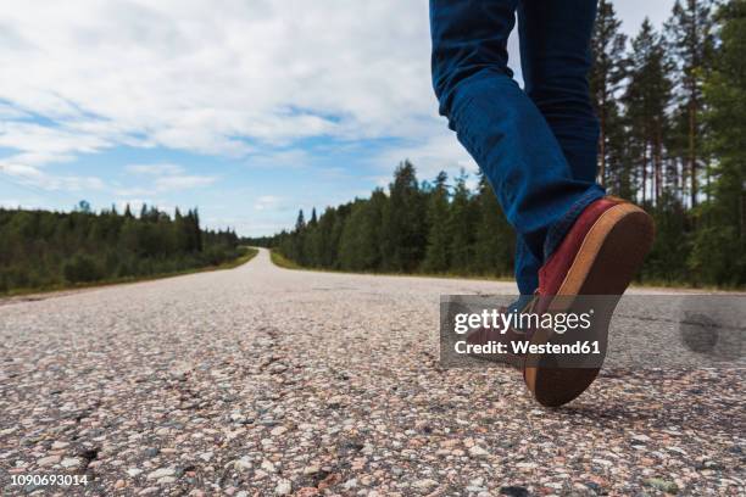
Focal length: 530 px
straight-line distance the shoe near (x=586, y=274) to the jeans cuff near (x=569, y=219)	74 millimetres
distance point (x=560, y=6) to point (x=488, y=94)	249 millimetres
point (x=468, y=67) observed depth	778 millimetres
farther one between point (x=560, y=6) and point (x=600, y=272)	point (x=560, y=6)
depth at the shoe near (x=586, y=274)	657 millimetres
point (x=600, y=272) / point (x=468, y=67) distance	350 millimetres
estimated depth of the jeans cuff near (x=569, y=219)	678 millimetres
